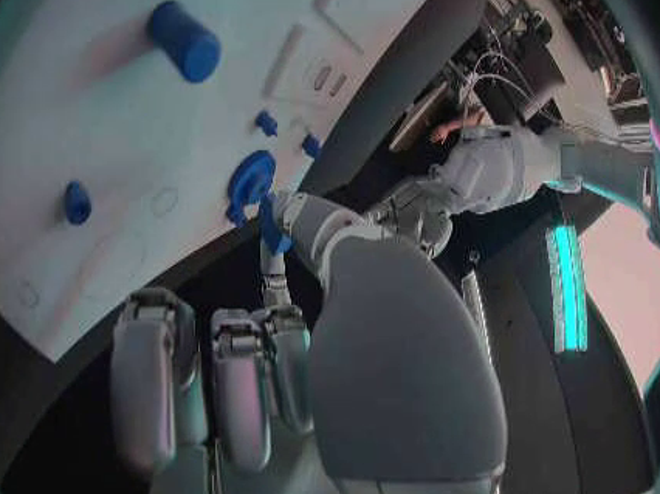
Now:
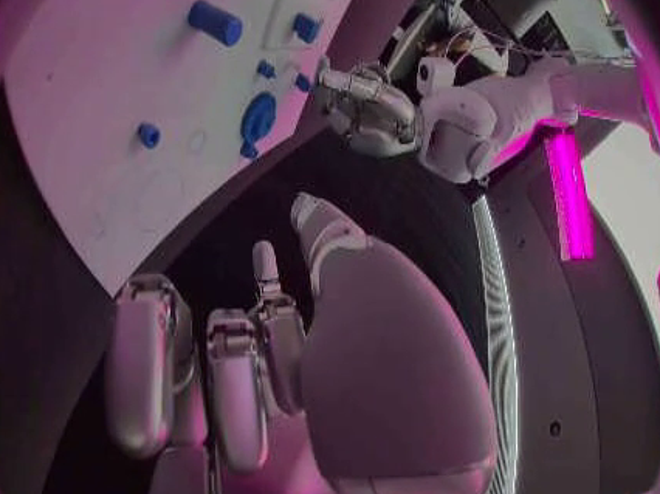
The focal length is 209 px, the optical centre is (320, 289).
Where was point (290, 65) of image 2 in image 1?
[298, 123]
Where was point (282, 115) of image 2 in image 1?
[281, 180]
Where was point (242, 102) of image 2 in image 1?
[232, 159]
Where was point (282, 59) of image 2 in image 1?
[289, 113]
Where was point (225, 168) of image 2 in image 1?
[203, 230]
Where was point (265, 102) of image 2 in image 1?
[262, 163]
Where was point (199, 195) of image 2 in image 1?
[168, 259]
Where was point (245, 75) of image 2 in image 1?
[239, 125]
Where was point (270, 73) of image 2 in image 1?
[272, 128]
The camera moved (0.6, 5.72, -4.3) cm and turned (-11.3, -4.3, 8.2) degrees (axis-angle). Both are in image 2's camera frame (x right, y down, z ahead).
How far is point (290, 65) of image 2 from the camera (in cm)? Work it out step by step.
Same point in image 1: (298, 123)
Lens distortion: too large to triangulate
Depth: about 21.5 cm
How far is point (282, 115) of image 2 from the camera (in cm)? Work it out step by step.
Same point in image 1: (281, 180)
Lens distortion: too large to triangulate
Depth: about 29.8 cm
